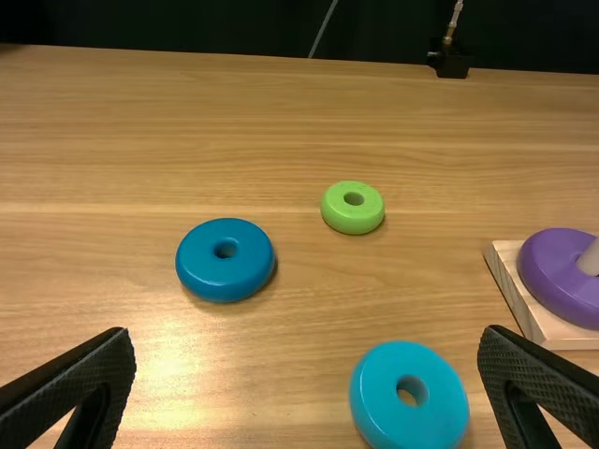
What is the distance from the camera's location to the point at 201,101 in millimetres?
440

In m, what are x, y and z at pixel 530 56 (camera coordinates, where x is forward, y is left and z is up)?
(0.667, -0.419, 0.307)

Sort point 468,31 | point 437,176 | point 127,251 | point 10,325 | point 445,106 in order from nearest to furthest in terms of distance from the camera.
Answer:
point 10,325, point 127,251, point 437,176, point 445,106, point 468,31

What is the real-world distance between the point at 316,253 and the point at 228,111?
0.772 feet

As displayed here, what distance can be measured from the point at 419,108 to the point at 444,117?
0.109 feet

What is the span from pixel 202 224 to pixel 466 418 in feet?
0.657

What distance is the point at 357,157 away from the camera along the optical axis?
1.239 ft

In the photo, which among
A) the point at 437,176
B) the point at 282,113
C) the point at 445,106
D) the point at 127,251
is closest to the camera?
the point at 127,251

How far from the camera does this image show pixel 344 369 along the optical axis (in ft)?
0.705

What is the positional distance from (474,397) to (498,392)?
161mm

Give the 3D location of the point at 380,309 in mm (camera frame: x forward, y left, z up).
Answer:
(247, -52, -58)

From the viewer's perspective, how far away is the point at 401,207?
32.6cm

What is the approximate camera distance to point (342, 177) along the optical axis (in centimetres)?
35.1

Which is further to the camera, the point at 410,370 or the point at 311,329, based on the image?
the point at 311,329

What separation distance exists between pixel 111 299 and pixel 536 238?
290 millimetres

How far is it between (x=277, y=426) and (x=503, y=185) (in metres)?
0.309

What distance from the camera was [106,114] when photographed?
404 mm

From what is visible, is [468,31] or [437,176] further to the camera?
[468,31]

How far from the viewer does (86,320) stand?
22.5cm

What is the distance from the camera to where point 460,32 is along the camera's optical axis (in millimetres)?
637

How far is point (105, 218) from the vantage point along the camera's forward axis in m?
0.289

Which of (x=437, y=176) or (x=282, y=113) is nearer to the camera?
(x=437, y=176)

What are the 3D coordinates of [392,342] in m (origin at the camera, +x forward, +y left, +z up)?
(0.208, -0.051, -0.068)
